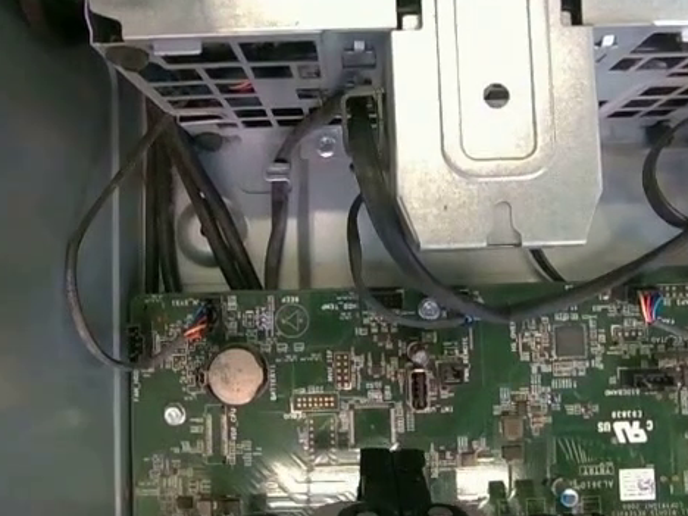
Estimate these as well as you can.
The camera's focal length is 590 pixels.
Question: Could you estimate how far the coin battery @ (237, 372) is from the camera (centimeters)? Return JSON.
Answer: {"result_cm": 20.8}

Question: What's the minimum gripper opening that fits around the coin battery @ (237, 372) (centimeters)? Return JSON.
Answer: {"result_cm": 2.0}

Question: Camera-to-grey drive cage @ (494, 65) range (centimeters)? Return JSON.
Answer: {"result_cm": 13.8}

